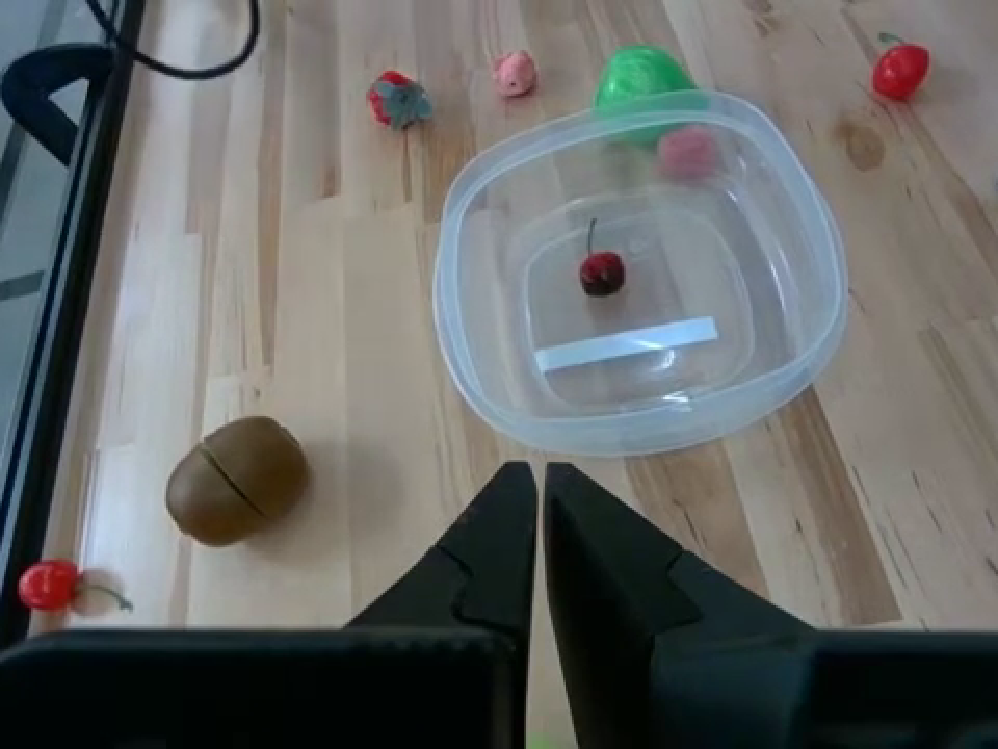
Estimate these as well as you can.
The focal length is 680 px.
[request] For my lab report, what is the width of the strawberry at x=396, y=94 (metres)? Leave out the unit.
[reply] 0.034
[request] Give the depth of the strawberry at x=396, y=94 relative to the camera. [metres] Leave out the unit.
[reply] 0.422
